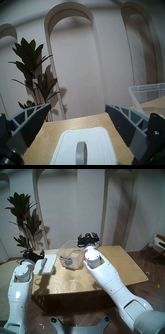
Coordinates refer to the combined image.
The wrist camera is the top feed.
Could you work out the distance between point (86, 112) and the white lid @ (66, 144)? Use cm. 131cm
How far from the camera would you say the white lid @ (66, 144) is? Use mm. 296mm
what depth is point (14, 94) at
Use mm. 1393mm
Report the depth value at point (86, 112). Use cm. 155cm
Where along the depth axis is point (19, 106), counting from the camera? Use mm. 1427mm
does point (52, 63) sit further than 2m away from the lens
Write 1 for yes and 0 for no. 0
